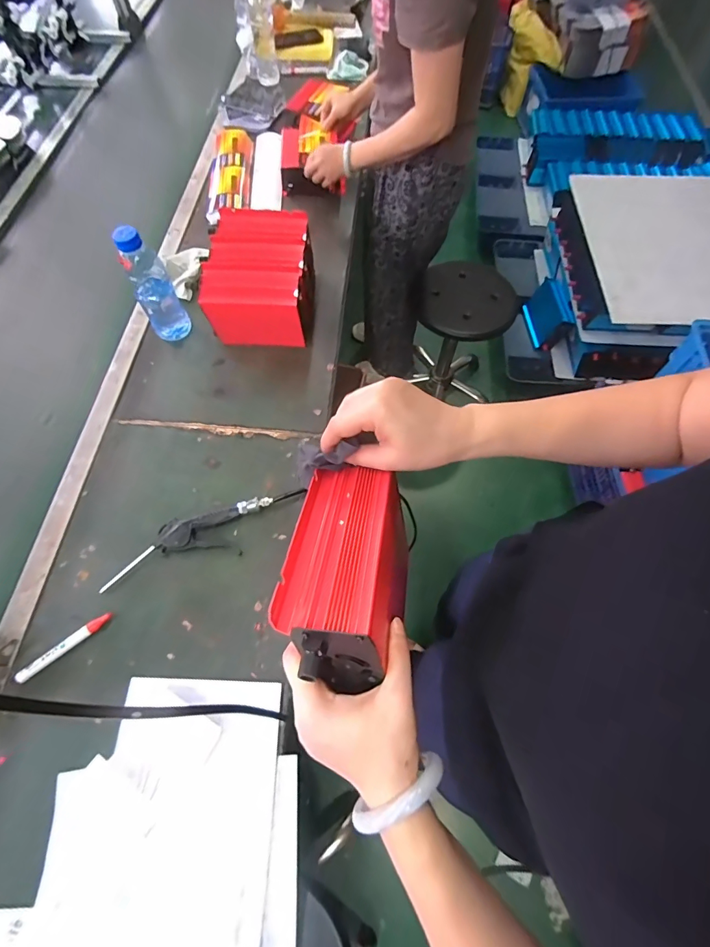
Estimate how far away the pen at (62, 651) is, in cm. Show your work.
Opposite edges: (15, 681), (111, 614)
Physical size across the line of sight ≈ 16.6 cm
Size in the image = √((111 - 15)² + (681 - 614)²) = 117 px
Focal length ≈ 410 px
Distance from the camera = focal length · physical size / size in the image = 410 · 16.6 / 117 = 58.2 cm
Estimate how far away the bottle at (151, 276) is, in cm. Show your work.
Opposite edges: (122, 225), (179, 341)
Physical size across the line of sight ≈ 22.8 cm
Size in the image = √((179 - 122)² + (341 - 225)²) = 129 px
Distance from the camera = focal length · physical size / size in the image = 410 · 22.8 / 129 = 72.5 cm
